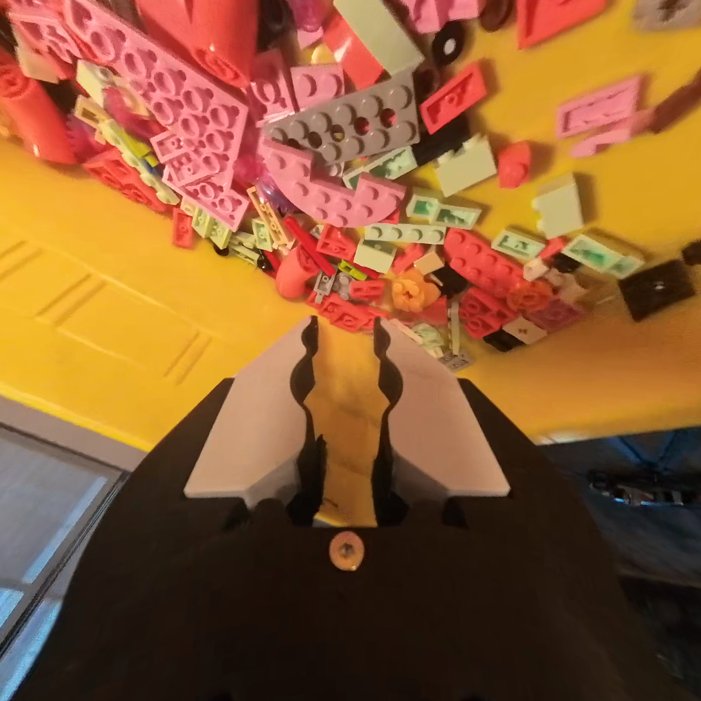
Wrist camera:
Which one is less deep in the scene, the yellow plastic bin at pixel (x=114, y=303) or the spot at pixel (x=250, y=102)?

the spot at pixel (x=250, y=102)

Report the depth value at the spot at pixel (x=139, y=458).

2116 mm

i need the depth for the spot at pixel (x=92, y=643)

42 mm

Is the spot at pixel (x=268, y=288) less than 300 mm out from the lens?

yes

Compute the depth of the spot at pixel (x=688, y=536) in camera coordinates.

1815 mm

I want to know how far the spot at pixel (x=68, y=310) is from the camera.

116 mm

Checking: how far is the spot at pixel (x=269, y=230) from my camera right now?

126 mm

